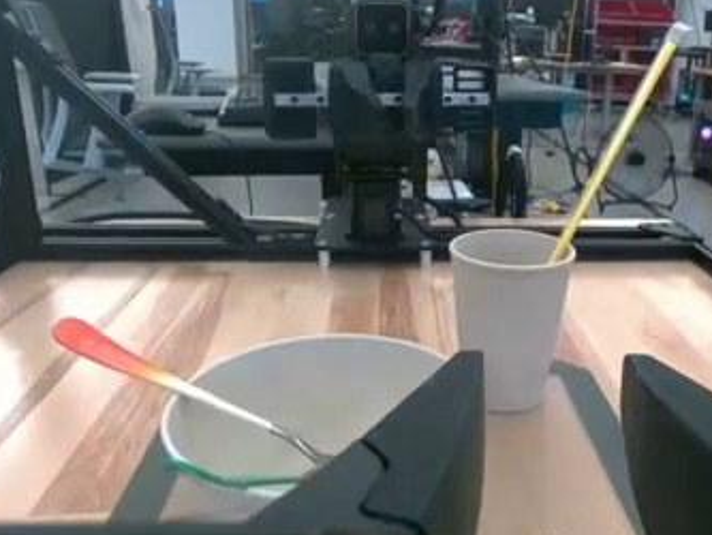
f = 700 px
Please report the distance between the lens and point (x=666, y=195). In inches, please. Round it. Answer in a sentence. The camera sees point (x=666, y=195) at a depth of 182 inches.
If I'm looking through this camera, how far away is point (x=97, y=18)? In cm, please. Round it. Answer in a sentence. The camera is separated from point (x=97, y=18) by 391 centimeters.
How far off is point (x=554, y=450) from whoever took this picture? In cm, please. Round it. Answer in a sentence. In this image, the depth of point (x=554, y=450) is roughly 41 centimeters.
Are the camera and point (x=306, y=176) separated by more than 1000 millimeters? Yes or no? Yes.
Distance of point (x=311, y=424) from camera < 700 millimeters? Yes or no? Yes.
